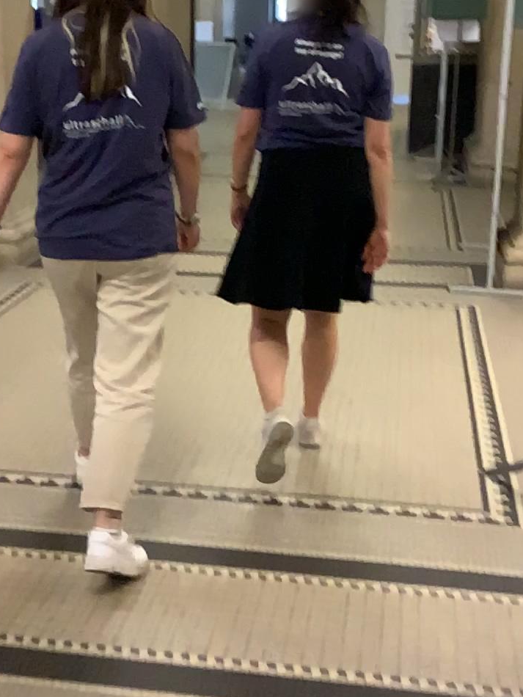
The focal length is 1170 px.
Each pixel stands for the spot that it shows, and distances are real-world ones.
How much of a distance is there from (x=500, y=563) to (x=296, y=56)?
159cm

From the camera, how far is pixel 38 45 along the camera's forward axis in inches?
118

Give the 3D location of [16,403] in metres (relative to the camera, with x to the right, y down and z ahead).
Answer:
(-0.90, 0.20, 4.29)

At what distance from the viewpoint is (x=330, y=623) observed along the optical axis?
2907 millimetres

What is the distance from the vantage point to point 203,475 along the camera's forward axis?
3.78 meters

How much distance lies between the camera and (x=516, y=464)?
151 inches

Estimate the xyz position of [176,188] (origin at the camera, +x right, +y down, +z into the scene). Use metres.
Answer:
(-0.23, -0.42, 3.08)

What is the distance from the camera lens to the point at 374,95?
140 inches

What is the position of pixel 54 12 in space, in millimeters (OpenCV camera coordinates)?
(-531, -863, 2951)

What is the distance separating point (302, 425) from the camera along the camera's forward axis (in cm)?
408

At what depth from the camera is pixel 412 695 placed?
2.64 m

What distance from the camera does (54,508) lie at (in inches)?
138

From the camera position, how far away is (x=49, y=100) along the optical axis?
118 inches
